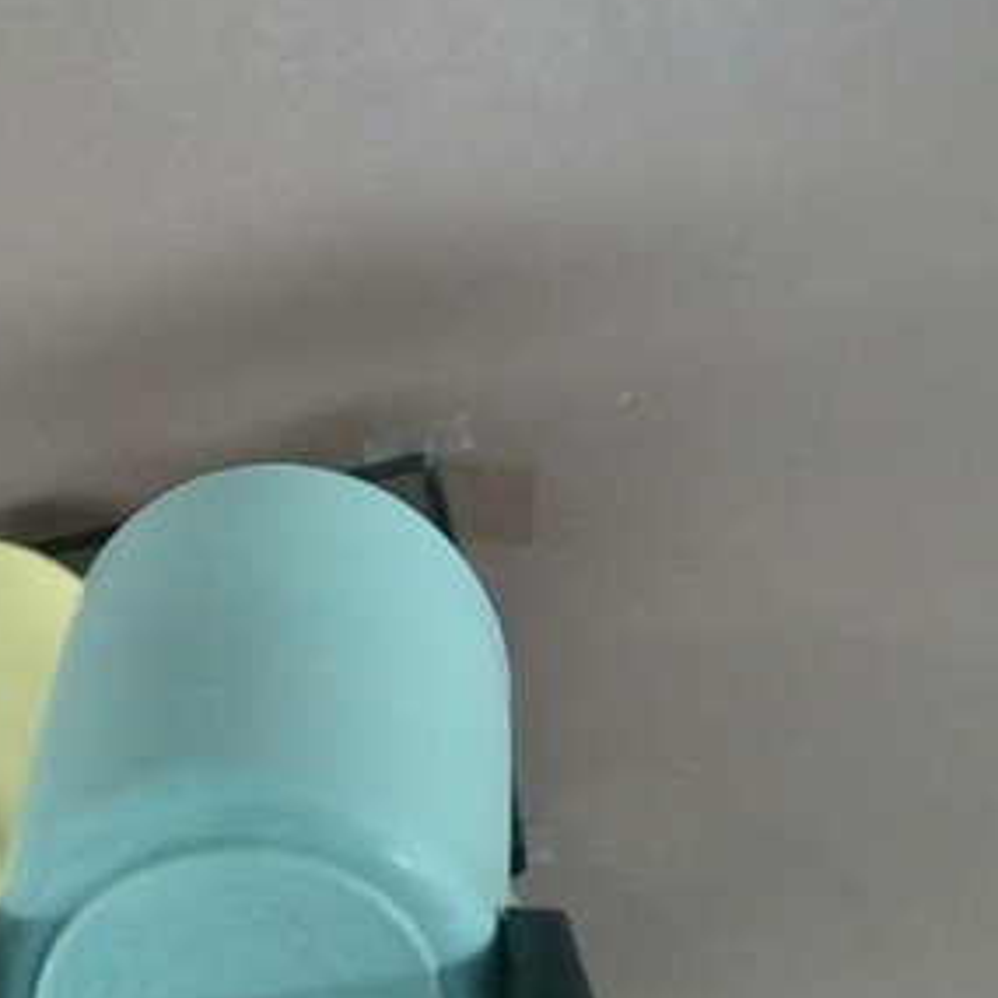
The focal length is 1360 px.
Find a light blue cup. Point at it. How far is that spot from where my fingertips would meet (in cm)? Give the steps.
Where the fingertips would meet: at (255, 975), depth ~ 16.4 cm
Light blue cup: at (253, 898), depth ~ 13.5 cm
Ahead = object depth - fingertip depth = 13.5 - 16.4 = -2.9 cm
Right of the fingertips ~ 0.2 cm
Down from the fingertips ~ -1.8 cm
Distance = sqrt(ahead**2 + right**2 + down**2) = sqrt((-2.9)**2 + 0.2**2 + (-1.8)**2) = 3.4 cm
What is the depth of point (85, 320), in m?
0.376
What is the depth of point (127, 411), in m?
0.382
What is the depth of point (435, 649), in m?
0.177
